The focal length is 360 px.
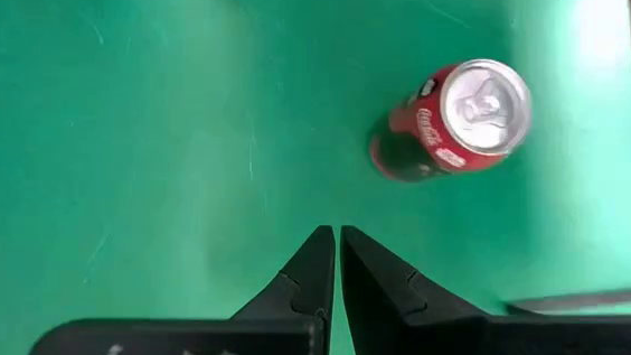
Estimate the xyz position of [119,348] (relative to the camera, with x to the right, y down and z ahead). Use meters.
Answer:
(-0.020, 0.017, 0.036)

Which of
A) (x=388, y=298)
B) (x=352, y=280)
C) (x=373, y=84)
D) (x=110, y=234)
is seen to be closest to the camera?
(x=388, y=298)

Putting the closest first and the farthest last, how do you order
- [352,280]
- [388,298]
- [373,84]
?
1. [388,298]
2. [352,280]
3. [373,84]

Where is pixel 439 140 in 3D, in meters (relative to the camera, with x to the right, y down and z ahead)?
(0.070, -0.021, 0.207)

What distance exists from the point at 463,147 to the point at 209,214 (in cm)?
19.7

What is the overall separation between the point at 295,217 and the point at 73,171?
0.179 m

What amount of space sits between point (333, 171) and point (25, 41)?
0.884 feet

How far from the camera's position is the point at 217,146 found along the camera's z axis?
0.980ft

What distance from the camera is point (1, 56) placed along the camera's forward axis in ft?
0.919

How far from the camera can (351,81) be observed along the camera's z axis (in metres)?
0.321

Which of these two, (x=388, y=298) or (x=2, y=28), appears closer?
(x=388, y=298)

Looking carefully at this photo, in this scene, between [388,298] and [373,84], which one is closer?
[388,298]

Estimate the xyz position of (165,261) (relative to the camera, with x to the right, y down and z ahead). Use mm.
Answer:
(-120, 67, 285)

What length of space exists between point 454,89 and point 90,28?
285 mm

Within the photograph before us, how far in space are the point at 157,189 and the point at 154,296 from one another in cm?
8.4

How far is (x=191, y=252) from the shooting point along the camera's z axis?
28.9 cm

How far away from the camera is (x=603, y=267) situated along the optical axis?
1.120ft

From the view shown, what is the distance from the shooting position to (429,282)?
0.069 meters

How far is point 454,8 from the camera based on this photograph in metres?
0.343

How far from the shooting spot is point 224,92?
303mm

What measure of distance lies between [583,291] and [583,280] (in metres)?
0.010

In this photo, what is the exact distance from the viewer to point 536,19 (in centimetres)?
35.5
